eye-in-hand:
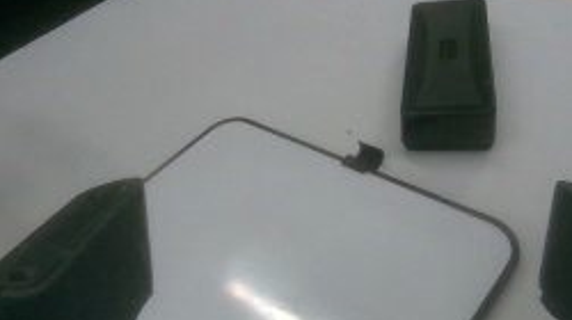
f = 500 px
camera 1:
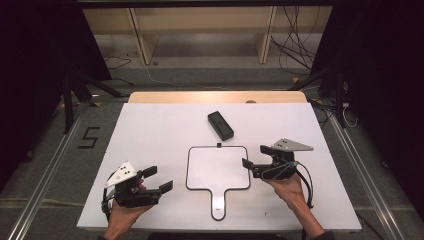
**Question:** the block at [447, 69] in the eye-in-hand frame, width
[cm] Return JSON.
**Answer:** {"result_cm": 4.8}

